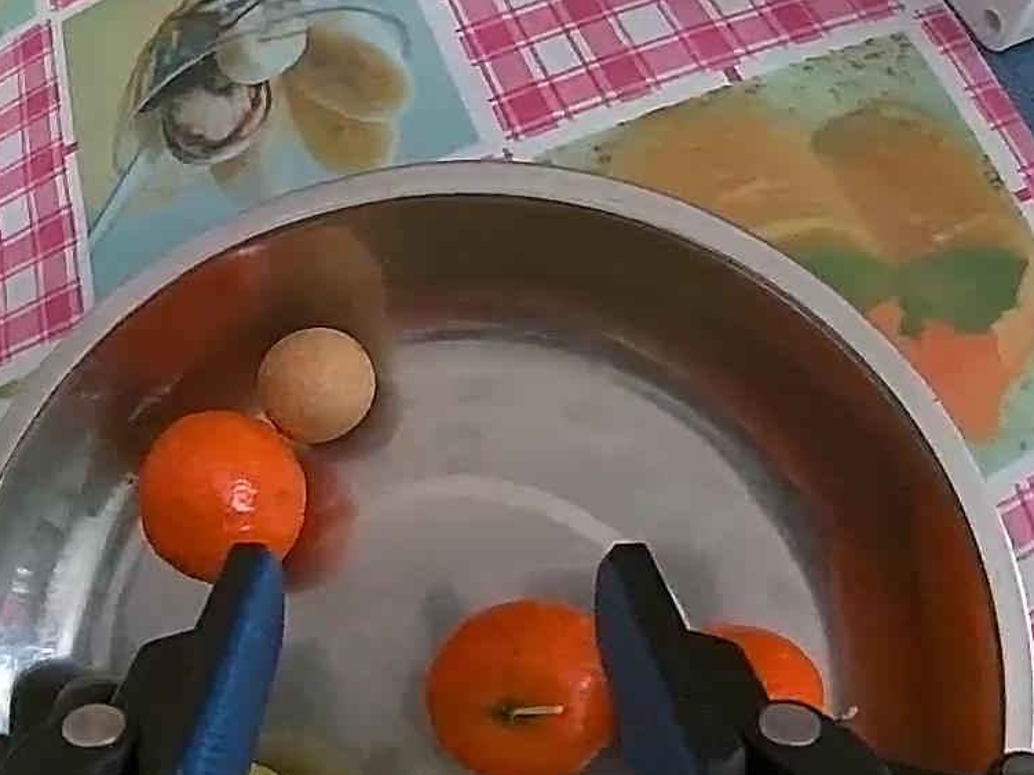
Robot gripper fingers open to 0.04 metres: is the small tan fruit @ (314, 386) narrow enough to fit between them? Yep
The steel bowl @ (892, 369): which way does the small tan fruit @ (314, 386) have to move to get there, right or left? Right
